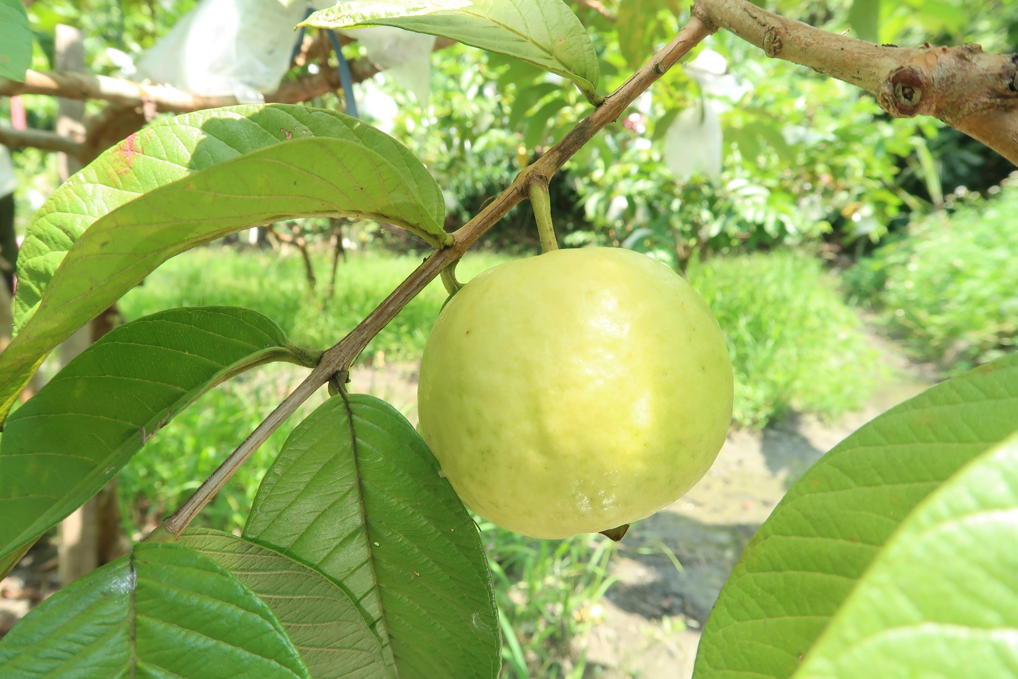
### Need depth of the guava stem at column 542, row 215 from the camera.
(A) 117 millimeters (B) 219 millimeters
B

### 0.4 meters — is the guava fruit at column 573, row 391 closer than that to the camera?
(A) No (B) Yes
B

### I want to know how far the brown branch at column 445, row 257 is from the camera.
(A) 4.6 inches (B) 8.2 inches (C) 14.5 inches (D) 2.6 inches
B

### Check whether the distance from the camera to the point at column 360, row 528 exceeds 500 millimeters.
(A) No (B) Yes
A

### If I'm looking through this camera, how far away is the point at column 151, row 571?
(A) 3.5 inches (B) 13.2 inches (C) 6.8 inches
C

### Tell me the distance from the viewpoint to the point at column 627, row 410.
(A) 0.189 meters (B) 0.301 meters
A

